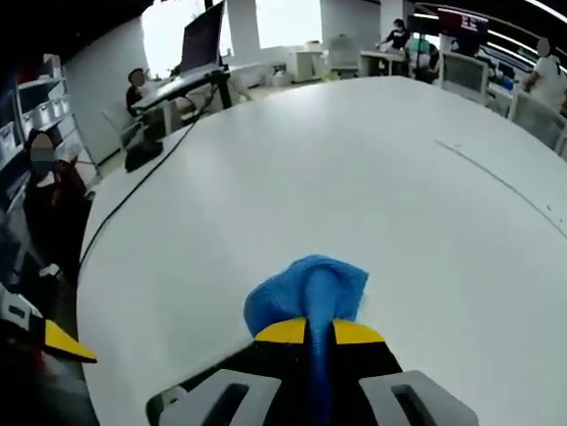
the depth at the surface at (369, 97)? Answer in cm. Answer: I'd say 46.2 centimetres.
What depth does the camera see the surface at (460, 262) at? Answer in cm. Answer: Somewhere near 13.2 centimetres.
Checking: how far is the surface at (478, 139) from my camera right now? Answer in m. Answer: Around 0.285 metres.
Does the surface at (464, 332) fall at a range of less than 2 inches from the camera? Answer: No.
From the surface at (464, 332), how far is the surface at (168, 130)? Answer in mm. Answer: Straight line: 2108 millimetres.
